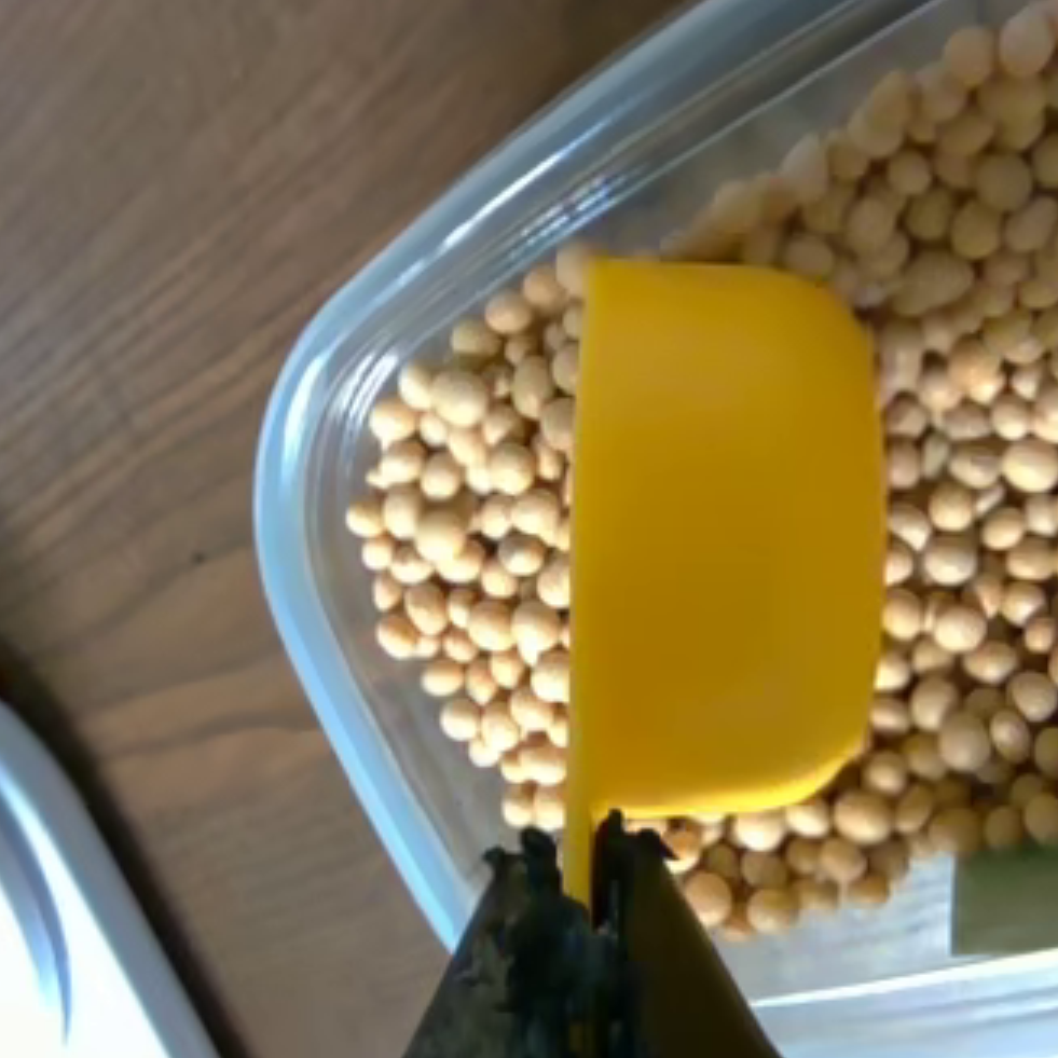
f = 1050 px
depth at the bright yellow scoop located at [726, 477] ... 10 centimeters
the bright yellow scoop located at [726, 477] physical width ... 3 centimeters
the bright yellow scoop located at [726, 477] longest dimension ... 6 centimeters
